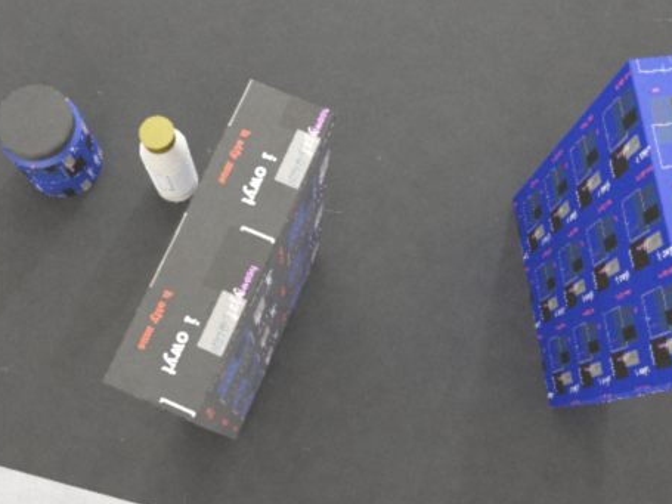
Does the box seen at (647, 244) appear closer to the camera than the jar seen at (48, 141) in this picture? Write 1 for yes and 0 for no.
1
What's the range from the camera to the spot at (525, 237)? A rough figure will do.
Roughly 769 mm.
For the spot at (50, 340) and the spot at (572, 164), whose distance to the camera is larger?
The spot at (50, 340).
Say the depth of the bottle seen at (167, 160). A rough figure will do.
Roughly 685 mm.
Find the difference in distance from the camera, the spot at (516, 444) versus the spot at (290, 265). A rough figure will do.
Roughly 169 mm.
Let me know the depth of the spot at (585, 296). A rough figure will do.
Roughly 635 mm.
Report the point-to-point distance between the bottle seen at (167, 160) and the box seen at (647, 244). A rough figure will do.
Roughly 395 mm.
How far off is the spot at (560, 306) from whoever took this picture? A rough figure will do.
Roughly 692 mm.
